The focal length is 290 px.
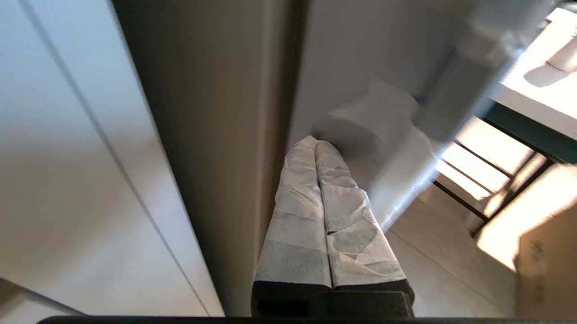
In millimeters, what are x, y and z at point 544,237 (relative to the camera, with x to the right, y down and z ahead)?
(997, 285, 1134)

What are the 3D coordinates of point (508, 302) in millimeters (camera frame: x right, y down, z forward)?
(877, 552, 1162)

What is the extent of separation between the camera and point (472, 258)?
1247 millimetres

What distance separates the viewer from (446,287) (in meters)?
1.18

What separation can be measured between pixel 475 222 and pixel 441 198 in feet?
0.58

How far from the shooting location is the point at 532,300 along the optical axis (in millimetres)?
1095

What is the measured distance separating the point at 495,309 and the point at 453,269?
0.20 m

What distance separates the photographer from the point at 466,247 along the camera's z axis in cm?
127.4

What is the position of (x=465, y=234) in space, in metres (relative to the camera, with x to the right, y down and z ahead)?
(0.792, 0.312, 1.310)

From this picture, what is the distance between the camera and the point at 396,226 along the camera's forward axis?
1320 mm

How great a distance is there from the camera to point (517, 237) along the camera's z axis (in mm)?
1304

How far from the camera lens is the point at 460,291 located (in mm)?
1171

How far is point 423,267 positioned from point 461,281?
0.505 ft

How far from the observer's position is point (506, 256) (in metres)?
1.26

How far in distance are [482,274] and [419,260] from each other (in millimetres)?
259

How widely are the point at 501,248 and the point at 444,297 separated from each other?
14.92 inches

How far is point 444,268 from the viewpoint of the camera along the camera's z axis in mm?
1218
